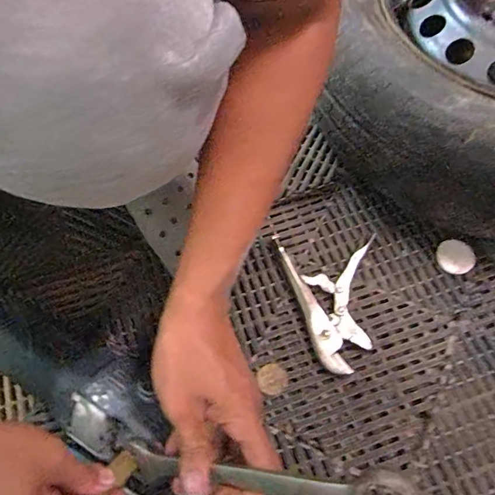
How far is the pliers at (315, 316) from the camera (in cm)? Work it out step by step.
Edge pixels: (273, 234), (352, 373)
True size parallel to the image plane ≈ 19.5 cm
Size in the image = √((352 - 273)² + (373 - 234)²) = 160 px
Focal length ≈ 410 px
Depth = focal length × true size / size in the image = 410 × 19.5 / 160 = 50.0 cm
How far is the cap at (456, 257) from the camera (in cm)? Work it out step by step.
Edge pixels: (435, 257), (476, 257)
True size parallel to the image plane ≈ 5.1 cm
Size in the image = 476 - 435 = 41 px
Depth = focal length × true size / size in the image = 410 × 5.1 / 41 = 51.0 cm
